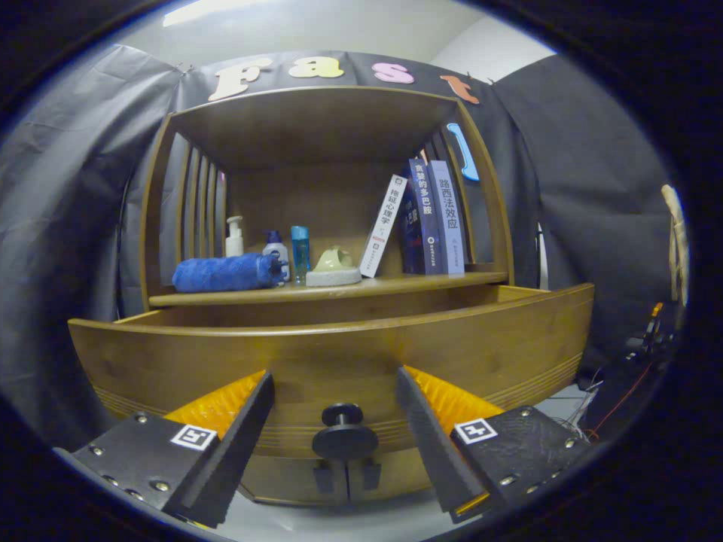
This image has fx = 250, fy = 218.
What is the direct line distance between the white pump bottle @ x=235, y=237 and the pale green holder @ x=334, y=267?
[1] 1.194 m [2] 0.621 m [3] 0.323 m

[3] 0.323 m

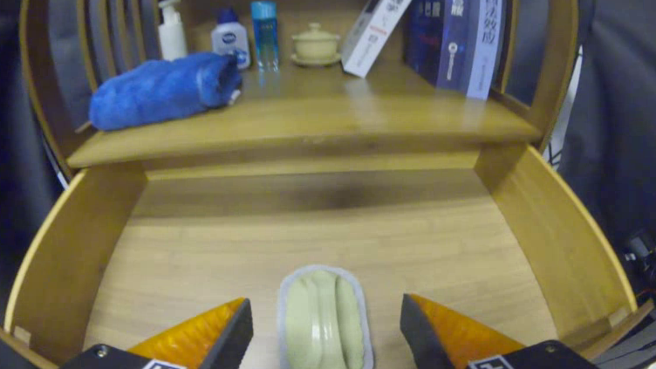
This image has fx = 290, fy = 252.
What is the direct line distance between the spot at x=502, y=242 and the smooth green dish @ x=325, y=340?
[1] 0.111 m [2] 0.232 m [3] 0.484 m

[2] 0.232 m

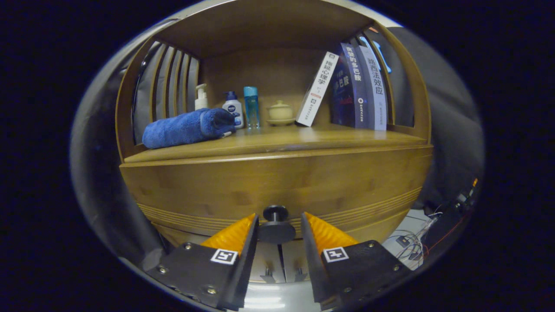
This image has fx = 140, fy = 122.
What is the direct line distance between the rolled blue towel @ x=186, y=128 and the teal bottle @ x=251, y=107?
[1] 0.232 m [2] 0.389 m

[1] 0.232 m

